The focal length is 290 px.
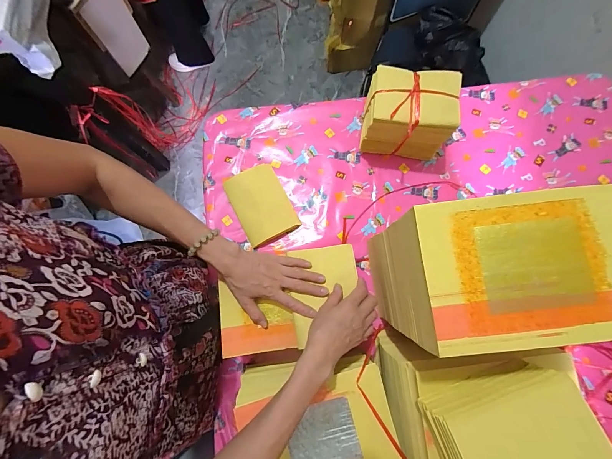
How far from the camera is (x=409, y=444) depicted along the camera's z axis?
1.438ft

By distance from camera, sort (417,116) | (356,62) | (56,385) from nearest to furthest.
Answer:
(56,385), (417,116), (356,62)

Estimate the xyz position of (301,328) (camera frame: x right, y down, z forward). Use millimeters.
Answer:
(-7, 163, 479)

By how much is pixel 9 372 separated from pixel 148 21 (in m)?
1.697

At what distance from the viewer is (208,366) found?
0.450 meters

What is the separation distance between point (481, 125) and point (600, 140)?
0.260 meters

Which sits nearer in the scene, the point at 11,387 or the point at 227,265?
the point at 11,387

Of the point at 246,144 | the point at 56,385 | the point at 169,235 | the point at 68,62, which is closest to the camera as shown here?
the point at 56,385

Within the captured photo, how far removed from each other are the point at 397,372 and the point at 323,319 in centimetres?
15.9

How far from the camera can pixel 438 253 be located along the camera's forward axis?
31.7 centimetres

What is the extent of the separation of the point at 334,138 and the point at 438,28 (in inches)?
26.39

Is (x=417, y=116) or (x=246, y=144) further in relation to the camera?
(x=246, y=144)

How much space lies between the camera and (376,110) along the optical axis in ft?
1.812

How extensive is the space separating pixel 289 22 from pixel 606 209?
1740mm

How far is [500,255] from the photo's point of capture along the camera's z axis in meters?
0.312

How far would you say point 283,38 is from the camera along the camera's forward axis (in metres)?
1.567

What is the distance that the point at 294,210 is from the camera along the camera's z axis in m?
0.641

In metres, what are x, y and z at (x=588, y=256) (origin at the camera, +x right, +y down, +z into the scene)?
(0.295, 0.028, 0.305)

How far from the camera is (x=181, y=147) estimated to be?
145.6 cm

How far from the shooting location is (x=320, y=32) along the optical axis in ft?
5.118

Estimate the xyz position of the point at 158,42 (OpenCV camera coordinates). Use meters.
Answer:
(-0.728, -0.925, 1.442)

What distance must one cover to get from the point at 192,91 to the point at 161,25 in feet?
0.989

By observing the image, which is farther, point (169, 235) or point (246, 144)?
point (246, 144)
